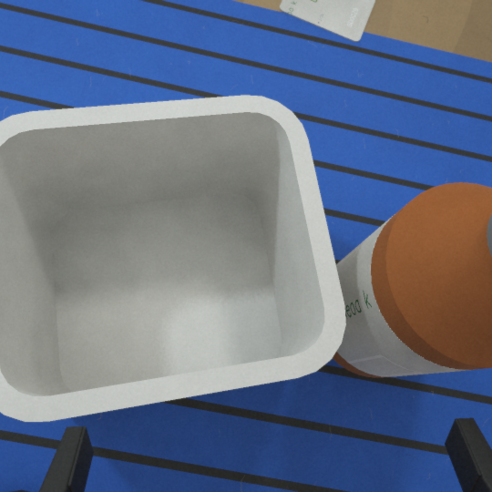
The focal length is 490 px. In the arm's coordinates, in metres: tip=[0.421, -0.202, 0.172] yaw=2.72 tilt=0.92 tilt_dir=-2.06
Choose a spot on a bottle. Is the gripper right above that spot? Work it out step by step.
Bottle: pixel (460, 280)
Spot straight below the gripper: (235, 417)
Gap right in the image ≈ 0.055 m
Gap up in the image ≈ 0.041 m
Image right, in the arm's axes = (cos(yaw), sin(yaw)) = (cos(2.72), sin(2.72)) = (-0.912, 0.409)
Image up, in the arm's axes = (-sin(yaw), cos(yaw)) = (-0.409, -0.912)
Move = gap right * image right + gap up * image up = 0.055 * (-0.912, 0.409) + 0.041 * (-0.409, -0.912) = (-0.067, -0.015) m
Goal = tip + move = (0.421, -0.202) + (-0.067, -0.015) = (0.354, -0.217) m
Distance to move = sqrt((-0.067)^2 + (-0.015)^2) = 0.069 m
Lined up (within 0.02 m)? 0.069 >= 0.02, so no
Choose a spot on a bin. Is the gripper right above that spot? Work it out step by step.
Bin: pixel (147, 255)
Spot straight below the gripper: (235, 417)
Gap right in the image ≈ -0.044 m
Gap up in the image ≈ 0.079 m
Image right, in the arm's axes = (cos(yaw), sin(yaw)) = (cos(2.72), sin(2.72)) = (-0.912, 0.409)
Image up, in the arm's axes = (-sin(yaw), cos(yaw)) = (-0.409, -0.912)
Move = gap right * image right + gap up * image up = -0.044 * (-0.912, 0.409) + 0.079 * (-0.409, -0.912) = (0.008, -0.090) m
Goal = tip + move = (0.421, -0.202) + (0.008, -0.090) = (0.429, -0.292) m
Distance to move = sqrt(0.008^2 + (-0.090)^2) = 0.090 m
Lined up (within 0.02 m)? 0.090 >= 0.02, so no
